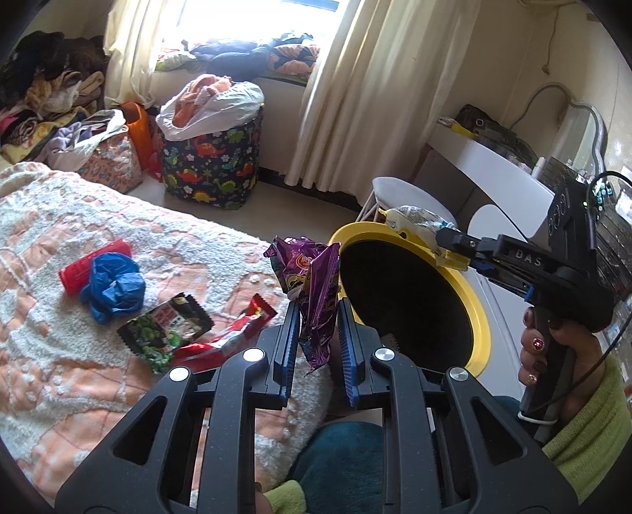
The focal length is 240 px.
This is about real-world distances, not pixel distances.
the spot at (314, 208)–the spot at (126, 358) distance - 130.9 centimetres
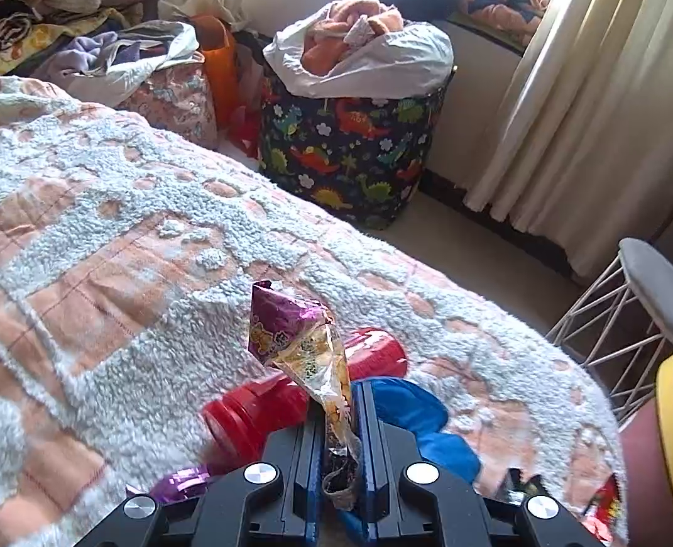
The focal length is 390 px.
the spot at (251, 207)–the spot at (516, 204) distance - 115.4 centimetres
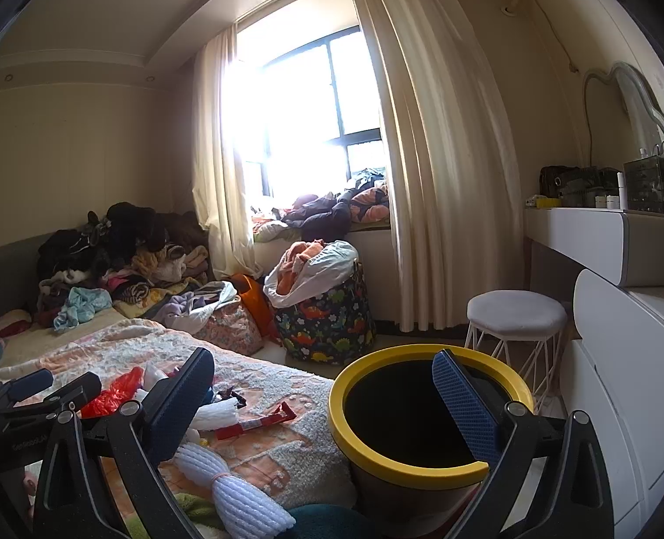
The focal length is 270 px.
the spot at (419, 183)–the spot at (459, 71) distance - 65.7 centimetres
